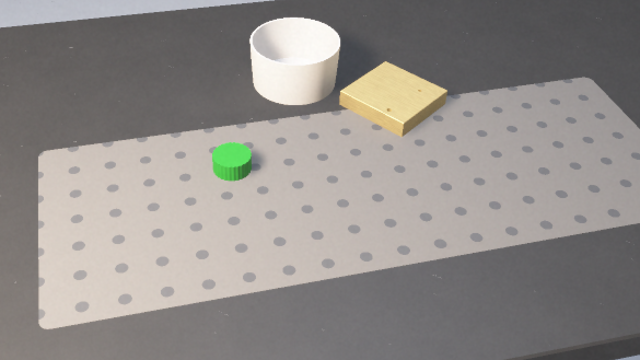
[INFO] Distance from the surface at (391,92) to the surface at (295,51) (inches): 5
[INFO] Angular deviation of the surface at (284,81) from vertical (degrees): 3
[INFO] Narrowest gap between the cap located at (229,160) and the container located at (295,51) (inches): 4
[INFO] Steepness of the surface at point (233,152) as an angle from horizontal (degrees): 0
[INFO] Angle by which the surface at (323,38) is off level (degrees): 87
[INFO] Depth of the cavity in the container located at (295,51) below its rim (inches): 2
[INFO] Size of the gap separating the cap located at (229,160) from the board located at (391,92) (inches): 5
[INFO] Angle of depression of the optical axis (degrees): 41
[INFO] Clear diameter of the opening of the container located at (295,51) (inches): 4
